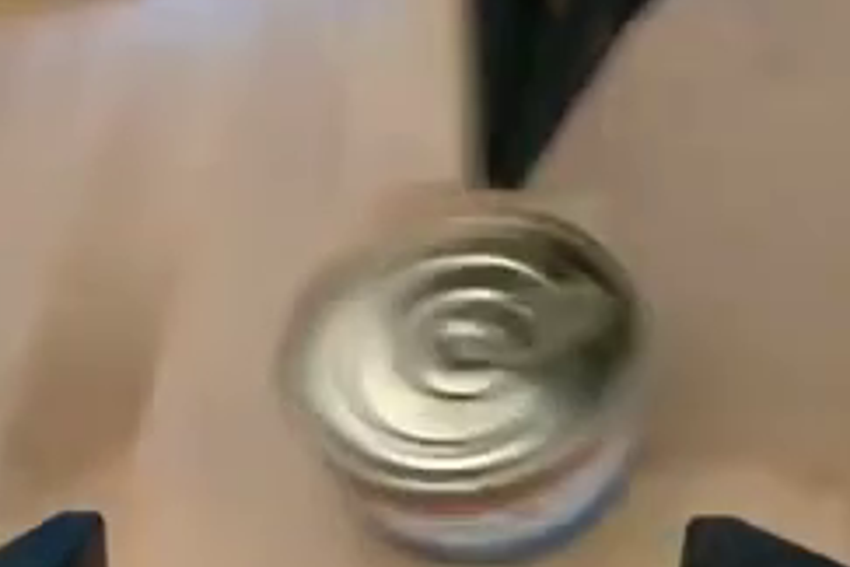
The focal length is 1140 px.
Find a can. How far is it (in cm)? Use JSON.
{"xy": [463, 348], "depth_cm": 27.0}
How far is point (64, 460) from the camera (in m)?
0.347
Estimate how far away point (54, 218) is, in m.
0.422
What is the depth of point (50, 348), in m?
0.380
